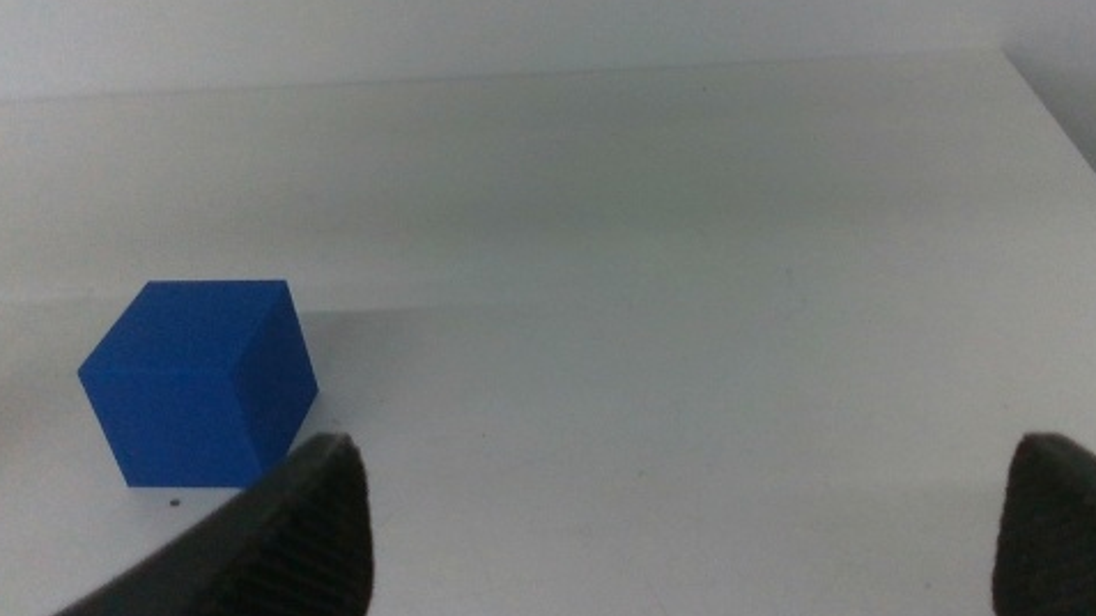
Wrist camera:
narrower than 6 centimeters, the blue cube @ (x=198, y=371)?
no
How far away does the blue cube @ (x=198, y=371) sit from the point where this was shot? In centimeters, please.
31.4
